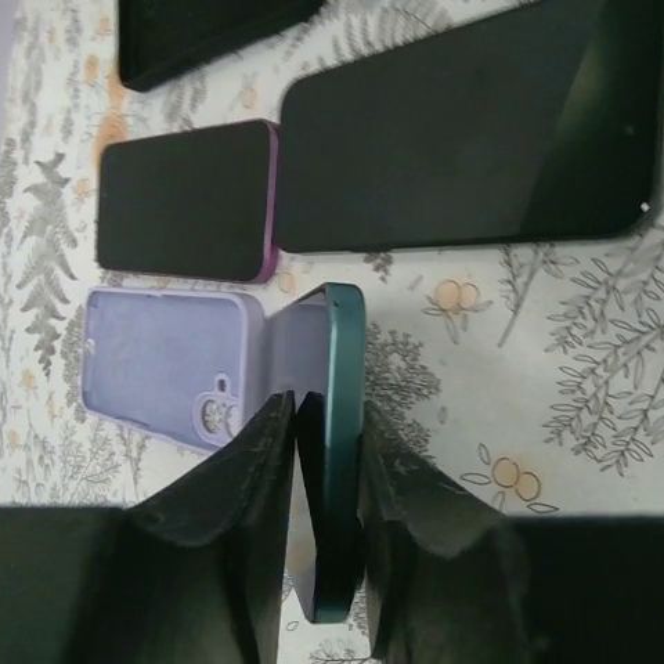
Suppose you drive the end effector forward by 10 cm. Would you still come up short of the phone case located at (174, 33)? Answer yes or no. yes
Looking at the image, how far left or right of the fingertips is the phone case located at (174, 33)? For the phone case located at (174, 33): 7.9 cm to the left.
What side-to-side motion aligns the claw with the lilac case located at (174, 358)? Probably 8.0 cm to the left.
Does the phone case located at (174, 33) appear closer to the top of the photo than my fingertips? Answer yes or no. Yes.
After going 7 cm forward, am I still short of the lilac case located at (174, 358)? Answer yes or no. yes
